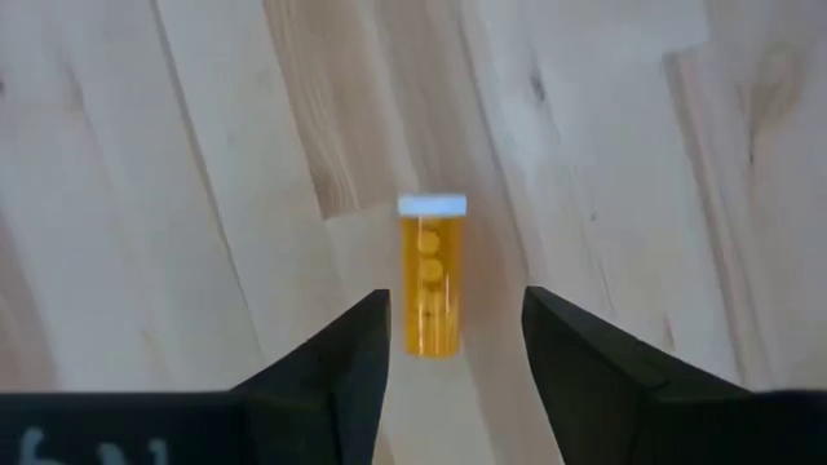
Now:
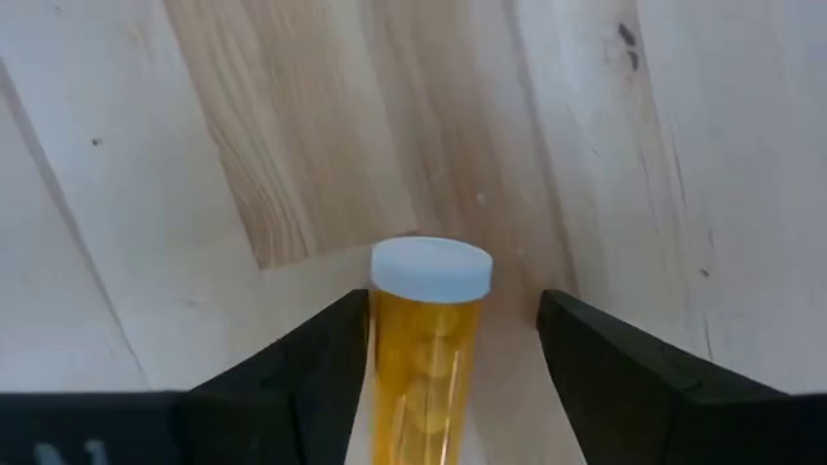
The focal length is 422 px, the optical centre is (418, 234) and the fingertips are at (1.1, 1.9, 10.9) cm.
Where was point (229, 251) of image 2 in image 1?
[303, 201]
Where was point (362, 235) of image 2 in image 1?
[387, 197]
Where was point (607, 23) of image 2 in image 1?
[525, 78]
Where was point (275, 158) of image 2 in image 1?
[334, 140]
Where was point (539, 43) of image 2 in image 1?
[489, 90]
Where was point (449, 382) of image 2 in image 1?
[444, 289]
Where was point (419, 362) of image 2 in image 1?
[423, 274]
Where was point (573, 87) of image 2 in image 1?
[508, 115]
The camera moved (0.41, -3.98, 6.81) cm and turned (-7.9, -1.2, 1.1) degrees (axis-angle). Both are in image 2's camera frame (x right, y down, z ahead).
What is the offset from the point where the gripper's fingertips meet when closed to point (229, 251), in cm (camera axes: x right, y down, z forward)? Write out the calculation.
Same point in image 1: (303, 201)
Lens distortion: small
Without the rotation = (303, 201) rotated by (7.9, 1.2, -1.1) degrees = (309, 144)
Parallax in y = 144 − 251 = -107 px
Pixels from centre = 144 − 234 = -90 px
Depth = (focal length × move down − pixels from centre × move ahead) / parallax = (422 × (-3.98) − (-90) × 6.81) / (-107) = (-1679.56 − (-612.9)) / (-107) = -1066.66 / (-107) = 10.0 cm
Right of the camera = (x − centre x) × depth / focal length = (229 − 418) × 10.0 / 422 = -4.5 cm
Down from the camera = (y − centre y) × depth / focal length = (251 − 234) × 10.0 / 422 = 0.4 cm
From the fingertips = (right, down, depth) − fingertips = (-4.5, 0.4, 10.0) − (1.1, 1.9, 10.9) = (-5.6, -1.5, -0.9) cm
Between the fingers? no
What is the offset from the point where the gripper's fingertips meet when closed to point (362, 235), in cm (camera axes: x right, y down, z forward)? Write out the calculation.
Same point in image 1: (387, 197)
Lens distortion: small
Without the rotation = (387, 197) rotated by (7.9, 1.2, -1.1) degrees = (394, 138)
Parallax in y = 138 − 235 = -97 px
Pixels from centre = 138 − 234 = -96 px
Depth = (focal length × move down − pixels from centre × move ahead) / parallax = (422 × (-3.98) − (-96) × 6.81) / (-97) = (-1679.56 − (-653.76)) / (-97) = -1025.8 / (-97) = 10.6 cm
Right of the camera = (x − centre x) × depth / focal length = (362 − 418) × 10.6 / 422 = -1.4 cm
Down from the camera = (y − centre y) × depth / focal length = (235 − 234) × 10.6 / 422 = 0.0 cm
From the fingertips = (right, down, depth) − fingertips = (-1.4, 0.0, 10.6) − (1.1, 1.9, 10.9) = (-2.5, -1.9, -0.3) cm
Between the fingers? maybe
